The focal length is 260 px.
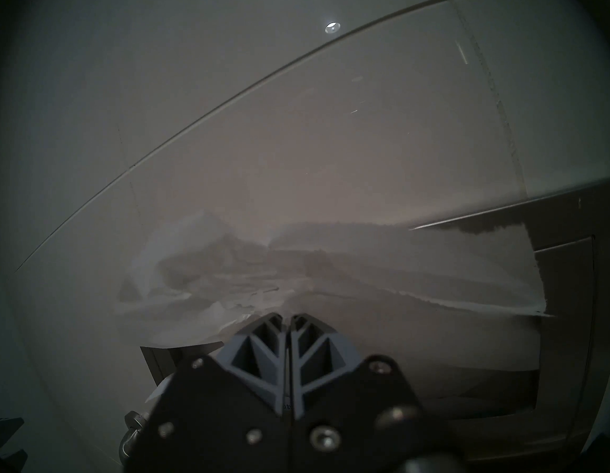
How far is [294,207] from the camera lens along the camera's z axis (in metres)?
0.175

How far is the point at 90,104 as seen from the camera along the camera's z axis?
0.250m

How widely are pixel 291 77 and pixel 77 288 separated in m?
0.430

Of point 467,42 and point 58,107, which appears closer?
point 467,42

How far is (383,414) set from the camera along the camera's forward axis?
5.6 cm

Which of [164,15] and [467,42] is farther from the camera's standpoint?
[164,15]

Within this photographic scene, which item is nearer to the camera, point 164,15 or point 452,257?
point 452,257

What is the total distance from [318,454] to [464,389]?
0.508ft

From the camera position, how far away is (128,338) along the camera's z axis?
29.4cm

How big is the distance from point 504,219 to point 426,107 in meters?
0.073

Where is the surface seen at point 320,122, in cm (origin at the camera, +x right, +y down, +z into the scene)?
(1.0, -7.1, 15.9)

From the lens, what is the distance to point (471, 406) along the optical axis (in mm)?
148

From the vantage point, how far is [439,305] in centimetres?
14.4

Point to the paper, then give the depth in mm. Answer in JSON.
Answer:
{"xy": [356, 261], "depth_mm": 155}

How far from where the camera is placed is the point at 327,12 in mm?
143

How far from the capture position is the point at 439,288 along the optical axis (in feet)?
0.458

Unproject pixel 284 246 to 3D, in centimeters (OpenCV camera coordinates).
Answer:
(-1.4, 0.7, 17.7)

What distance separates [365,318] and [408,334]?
1.09 inches
